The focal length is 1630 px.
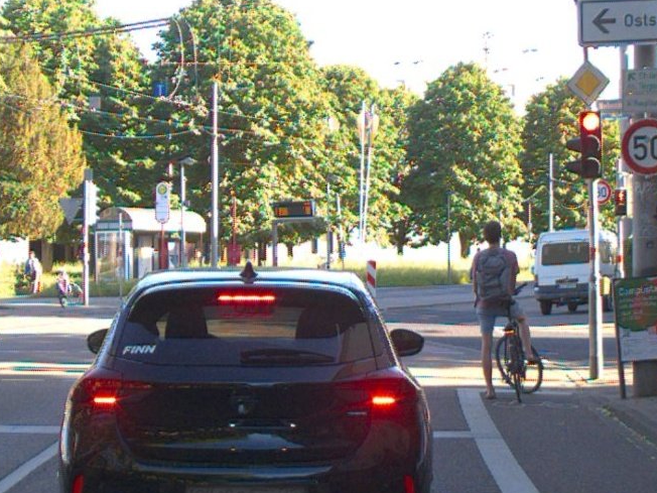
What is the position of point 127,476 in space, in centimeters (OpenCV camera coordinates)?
(-87, 94, 700)

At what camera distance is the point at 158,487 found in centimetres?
685

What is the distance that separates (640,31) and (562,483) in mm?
7747

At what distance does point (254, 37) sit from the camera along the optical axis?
249ft

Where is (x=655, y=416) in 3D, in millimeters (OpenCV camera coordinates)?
(2933, 1462, 14636)

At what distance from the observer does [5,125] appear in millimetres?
65239

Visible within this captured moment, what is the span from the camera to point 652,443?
44.5ft

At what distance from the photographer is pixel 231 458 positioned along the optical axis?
22.6 ft

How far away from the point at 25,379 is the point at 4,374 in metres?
0.95

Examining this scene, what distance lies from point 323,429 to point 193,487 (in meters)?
0.61

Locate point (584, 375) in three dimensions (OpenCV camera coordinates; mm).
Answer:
(3339, 1601, 21192)

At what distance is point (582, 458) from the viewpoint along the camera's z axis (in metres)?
12.5

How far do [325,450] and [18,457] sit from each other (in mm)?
5802

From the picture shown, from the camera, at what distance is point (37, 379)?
19.6m

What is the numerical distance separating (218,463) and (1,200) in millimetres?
57513

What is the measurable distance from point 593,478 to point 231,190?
64.5 metres

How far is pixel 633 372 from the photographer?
71.2 feet

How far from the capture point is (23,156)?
6230 cm
